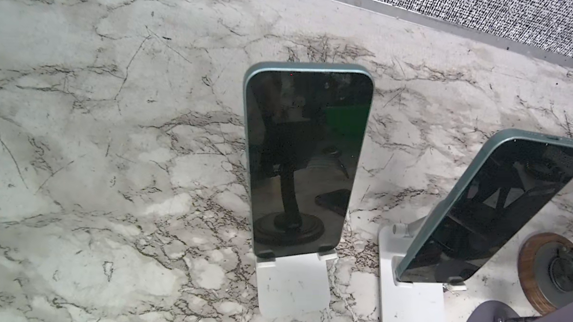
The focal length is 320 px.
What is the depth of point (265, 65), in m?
0.158
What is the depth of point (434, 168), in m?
0.368
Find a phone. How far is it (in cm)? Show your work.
Location: (307, 161)
Edges: (248, 163), (358, 159)
Span in the image = sqrt((358 - 248)^2 + (163 - 159)^2) = 110 px
True span: about 6.9 cm
Depth = focal length * true span / span in the image = 320 * 6.9 / 110 = 20.1 cm
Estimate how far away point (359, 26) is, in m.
0.404
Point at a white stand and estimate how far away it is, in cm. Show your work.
Location: (293, 284)
Edges: (257, 290), (328, 281)
Span in the image = sqrt((328 - 257)^2 + (290 - 281)^2) = 72 px
True span: about 6.5 cm
Depth = focal length * true span / span in the image = 320 * 6.5 / 72 = 28.9 cm
